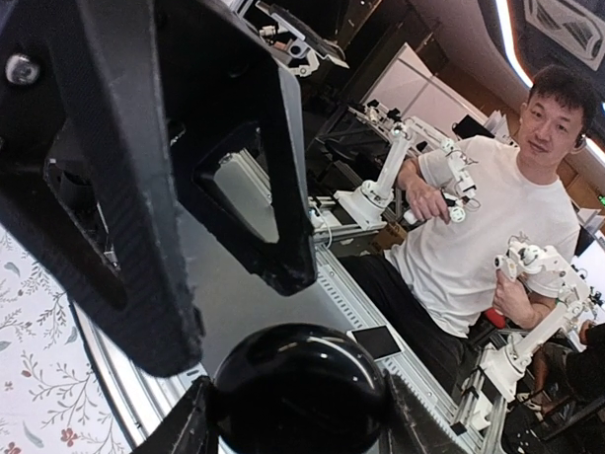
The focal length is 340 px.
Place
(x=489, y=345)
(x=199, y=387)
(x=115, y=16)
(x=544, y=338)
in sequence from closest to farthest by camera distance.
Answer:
(x=115, y=16) < (x=199, y=387) < (x=544, y=338) < (x=489, y=345)

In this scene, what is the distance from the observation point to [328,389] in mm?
76

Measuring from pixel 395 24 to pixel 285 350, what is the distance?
549.0cm

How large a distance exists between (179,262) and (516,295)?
94.8 cm

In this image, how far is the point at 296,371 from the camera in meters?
0.075

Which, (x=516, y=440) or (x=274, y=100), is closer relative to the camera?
(x=274, y=100)

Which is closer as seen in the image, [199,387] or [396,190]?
[199,387]

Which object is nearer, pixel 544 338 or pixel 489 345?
pixel 544 338

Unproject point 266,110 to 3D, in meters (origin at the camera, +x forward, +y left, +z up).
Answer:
(0.109, 0.012, 0.040)

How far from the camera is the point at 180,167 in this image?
124mm

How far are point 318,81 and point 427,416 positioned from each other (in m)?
5.166

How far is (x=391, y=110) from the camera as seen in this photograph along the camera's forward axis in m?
3.611

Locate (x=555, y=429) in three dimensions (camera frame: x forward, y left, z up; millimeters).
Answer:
(2162, -2394, -1925)

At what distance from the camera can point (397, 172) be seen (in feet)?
3.245

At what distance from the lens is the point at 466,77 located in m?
4.598

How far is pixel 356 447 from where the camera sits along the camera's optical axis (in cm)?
7.6

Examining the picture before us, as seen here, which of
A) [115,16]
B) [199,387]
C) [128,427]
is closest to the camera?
[115,16]

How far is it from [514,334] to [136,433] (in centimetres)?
94.5

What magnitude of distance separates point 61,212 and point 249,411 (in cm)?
6.5

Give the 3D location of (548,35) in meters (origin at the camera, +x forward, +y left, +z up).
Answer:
(2.469, -2.581, 1.986)

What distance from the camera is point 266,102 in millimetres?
109

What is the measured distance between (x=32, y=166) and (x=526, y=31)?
428.6 centimetres

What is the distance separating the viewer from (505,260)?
77.4 cm
